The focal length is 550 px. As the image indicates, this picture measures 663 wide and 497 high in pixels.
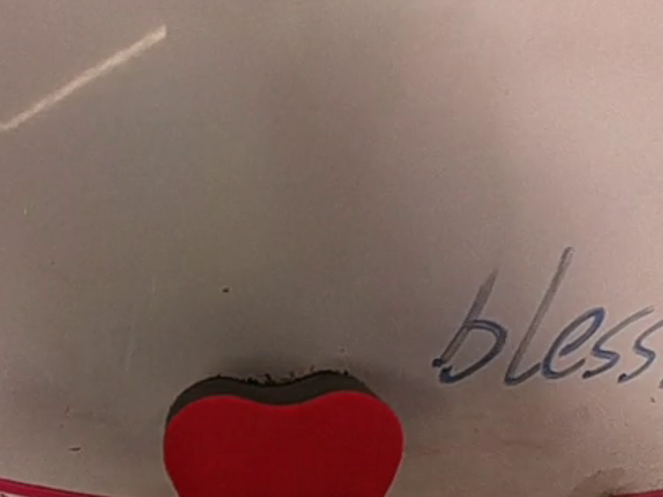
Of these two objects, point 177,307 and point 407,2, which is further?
point 177,307

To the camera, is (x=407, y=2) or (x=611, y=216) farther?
(x=611, y=216)

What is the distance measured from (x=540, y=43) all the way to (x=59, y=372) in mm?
112

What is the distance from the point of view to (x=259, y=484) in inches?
3.13

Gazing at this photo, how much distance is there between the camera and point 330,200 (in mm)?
94

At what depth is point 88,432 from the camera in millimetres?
116

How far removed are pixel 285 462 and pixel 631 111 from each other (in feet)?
0.29

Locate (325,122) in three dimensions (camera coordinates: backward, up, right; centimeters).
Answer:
(-8.6, 2.0, -0.1)

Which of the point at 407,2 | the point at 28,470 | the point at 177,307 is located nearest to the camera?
the point at 407,2

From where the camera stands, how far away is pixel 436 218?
9.9 cm

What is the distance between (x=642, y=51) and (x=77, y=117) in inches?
3.89

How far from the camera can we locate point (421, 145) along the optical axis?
91 millimetres

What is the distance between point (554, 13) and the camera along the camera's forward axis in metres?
0.08

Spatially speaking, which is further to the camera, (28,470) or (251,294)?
(28,470)

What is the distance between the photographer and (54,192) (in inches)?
3.31

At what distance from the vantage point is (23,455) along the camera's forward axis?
0.12 meters

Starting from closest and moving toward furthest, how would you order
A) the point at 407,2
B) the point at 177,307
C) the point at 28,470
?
the point at 407,2 < the point at 177,307 < the point at 28,470

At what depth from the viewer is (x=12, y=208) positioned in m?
0.08

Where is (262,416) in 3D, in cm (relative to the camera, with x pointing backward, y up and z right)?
(-8.0, -2.5, -1.0)

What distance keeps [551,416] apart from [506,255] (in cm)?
6.0

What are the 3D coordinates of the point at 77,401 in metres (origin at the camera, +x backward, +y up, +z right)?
(-0.110, -0.034, -0.056)
